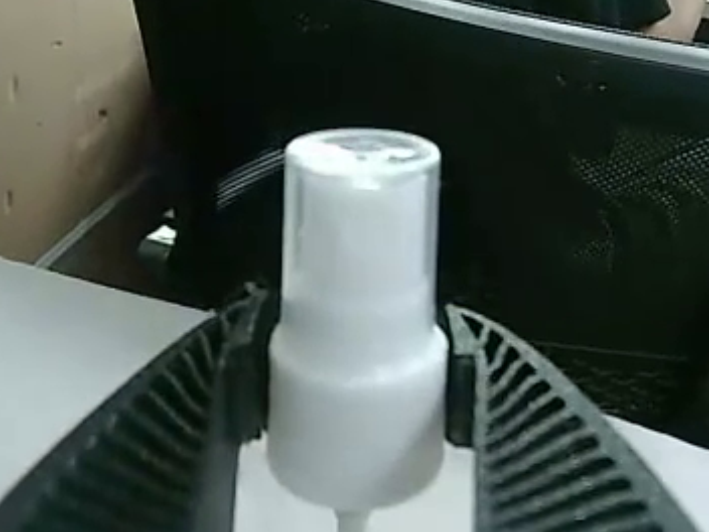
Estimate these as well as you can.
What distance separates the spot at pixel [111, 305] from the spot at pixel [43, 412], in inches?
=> 3.6
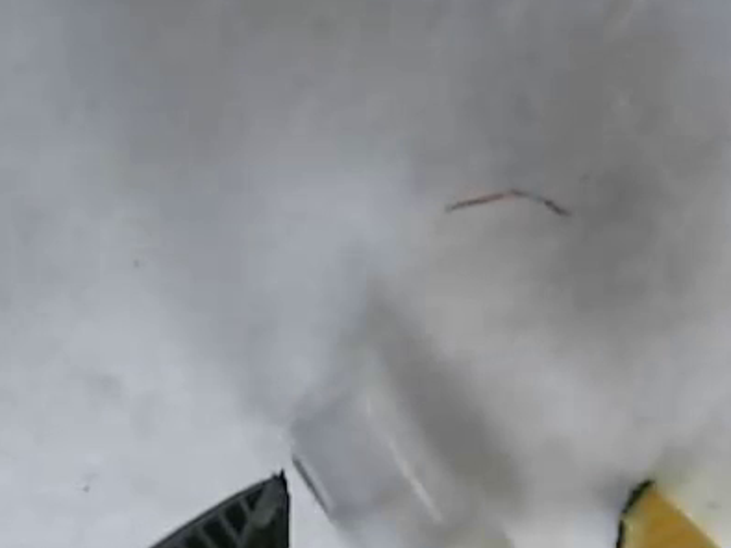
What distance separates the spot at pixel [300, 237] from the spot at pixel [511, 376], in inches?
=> 1.6
